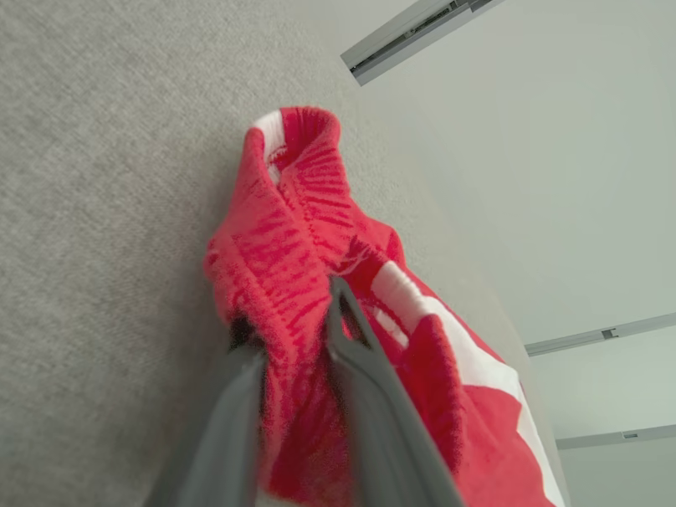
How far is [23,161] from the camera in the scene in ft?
0.292

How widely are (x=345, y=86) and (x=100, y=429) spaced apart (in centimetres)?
28.0

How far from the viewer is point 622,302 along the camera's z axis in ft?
3.637

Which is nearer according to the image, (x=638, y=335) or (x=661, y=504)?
(x=661, y=504)

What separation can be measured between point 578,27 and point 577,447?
1.125 m

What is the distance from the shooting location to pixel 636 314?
3.737 feet

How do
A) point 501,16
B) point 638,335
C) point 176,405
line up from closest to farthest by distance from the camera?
point 176,405
point 501,16
point 638,335

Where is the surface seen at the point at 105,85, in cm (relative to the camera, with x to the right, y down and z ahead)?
(-6.8, -4.9, 11.4)

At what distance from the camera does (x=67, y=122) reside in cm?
10.1

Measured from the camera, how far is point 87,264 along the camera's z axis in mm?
95

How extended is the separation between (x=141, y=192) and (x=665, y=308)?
1.366 meters

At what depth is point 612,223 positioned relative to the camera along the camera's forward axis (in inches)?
36.10

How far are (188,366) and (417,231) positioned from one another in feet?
0.778

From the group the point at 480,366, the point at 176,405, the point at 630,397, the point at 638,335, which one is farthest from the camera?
the point at 630,397

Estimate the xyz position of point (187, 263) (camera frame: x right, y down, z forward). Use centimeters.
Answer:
(-4.5, 0.3, 12.0)

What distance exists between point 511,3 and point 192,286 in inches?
27.59

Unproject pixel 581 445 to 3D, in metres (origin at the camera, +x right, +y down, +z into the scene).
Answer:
(0.707, 0.559, 1.208)

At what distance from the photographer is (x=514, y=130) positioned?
2.540 ft

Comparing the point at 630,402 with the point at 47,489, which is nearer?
the point at 47,489

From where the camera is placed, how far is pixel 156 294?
10.8cm

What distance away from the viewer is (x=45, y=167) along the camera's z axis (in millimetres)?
93
